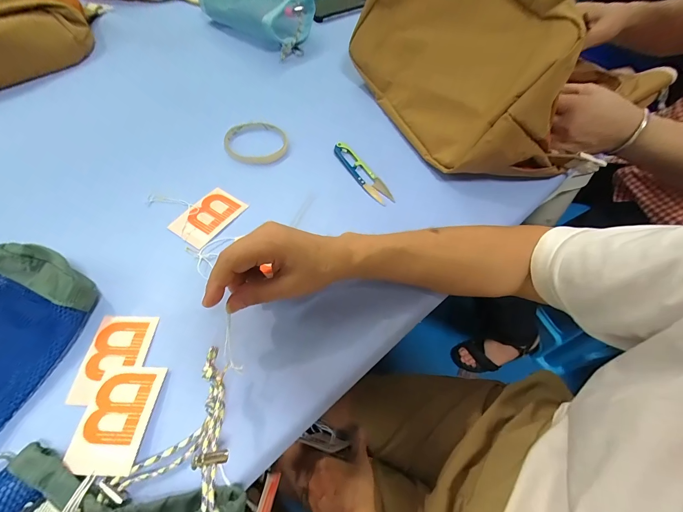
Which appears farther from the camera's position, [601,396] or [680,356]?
[601,396]

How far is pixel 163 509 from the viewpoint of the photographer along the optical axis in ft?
0.746

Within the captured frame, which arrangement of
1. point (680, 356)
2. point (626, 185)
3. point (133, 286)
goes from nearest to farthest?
point (680, 356), point (133, 286), point (626, 185)

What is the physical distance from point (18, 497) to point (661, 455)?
433 mm

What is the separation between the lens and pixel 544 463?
0.294 metres

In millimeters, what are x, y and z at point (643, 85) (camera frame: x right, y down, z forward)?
(415, -235, 438)

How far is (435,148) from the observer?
435 mm

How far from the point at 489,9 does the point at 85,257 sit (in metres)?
0.553

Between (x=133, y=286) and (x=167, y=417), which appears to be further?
(x=133, y=286)

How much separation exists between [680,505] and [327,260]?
261mm

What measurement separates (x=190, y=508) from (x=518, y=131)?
17.92 inches

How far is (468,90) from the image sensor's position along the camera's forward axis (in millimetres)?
417

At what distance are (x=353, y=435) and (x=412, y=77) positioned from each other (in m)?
0.536

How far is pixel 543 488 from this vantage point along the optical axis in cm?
28.5

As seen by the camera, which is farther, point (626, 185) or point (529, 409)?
point (626, 185)

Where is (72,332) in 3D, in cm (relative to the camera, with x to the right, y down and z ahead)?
(-26.0, 7.3, 30.7)

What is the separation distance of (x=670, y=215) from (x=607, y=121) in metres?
0.303

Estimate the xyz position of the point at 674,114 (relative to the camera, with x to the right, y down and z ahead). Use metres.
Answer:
(0.588, -0.250, 0.562)

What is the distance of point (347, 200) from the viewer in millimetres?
466

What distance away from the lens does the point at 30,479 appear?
0.749 ft

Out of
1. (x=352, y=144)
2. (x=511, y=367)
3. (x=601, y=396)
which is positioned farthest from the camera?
(x=511, y=367)

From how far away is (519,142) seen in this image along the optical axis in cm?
35.9

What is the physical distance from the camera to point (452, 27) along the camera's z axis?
16.03 inches
